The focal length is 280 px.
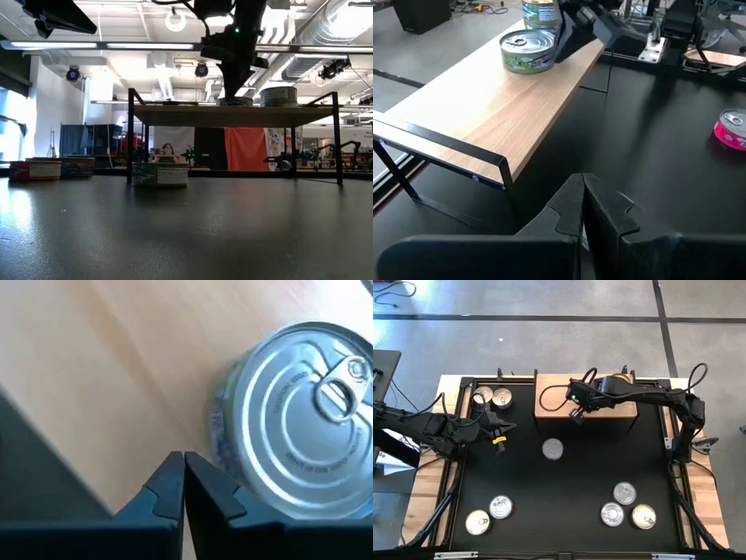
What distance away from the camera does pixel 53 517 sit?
25.3cm

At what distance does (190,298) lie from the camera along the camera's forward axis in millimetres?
161

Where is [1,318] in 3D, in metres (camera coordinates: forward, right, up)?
(0.129, -0.093, 0.051)

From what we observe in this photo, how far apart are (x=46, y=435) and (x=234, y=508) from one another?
0.11 m

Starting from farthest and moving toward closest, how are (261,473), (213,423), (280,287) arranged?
(280,287), (213,423), (261,473)

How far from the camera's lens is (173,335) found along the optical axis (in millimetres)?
156

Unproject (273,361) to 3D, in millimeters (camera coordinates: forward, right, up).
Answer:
(132, 39, 27)

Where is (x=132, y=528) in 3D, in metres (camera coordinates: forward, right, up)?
(0.033, -0.007, -0.013)

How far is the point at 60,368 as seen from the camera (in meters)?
0.14

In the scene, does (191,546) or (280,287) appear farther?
(280,287)

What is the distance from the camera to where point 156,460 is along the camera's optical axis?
5.79 inches

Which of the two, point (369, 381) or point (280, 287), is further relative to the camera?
point (280, 287)

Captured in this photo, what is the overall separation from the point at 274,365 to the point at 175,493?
88mm

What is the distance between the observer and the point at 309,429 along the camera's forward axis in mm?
138

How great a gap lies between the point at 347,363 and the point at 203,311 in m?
0.08

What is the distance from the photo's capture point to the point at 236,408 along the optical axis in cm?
12.6

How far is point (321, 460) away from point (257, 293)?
0.10m

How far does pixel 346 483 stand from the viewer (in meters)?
0.14

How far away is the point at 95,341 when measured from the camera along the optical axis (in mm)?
143

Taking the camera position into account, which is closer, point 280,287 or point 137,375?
point 137,375

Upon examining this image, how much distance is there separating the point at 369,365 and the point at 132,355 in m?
0.12

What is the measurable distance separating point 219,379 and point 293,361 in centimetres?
4.1

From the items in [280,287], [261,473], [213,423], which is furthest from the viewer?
[280,287]
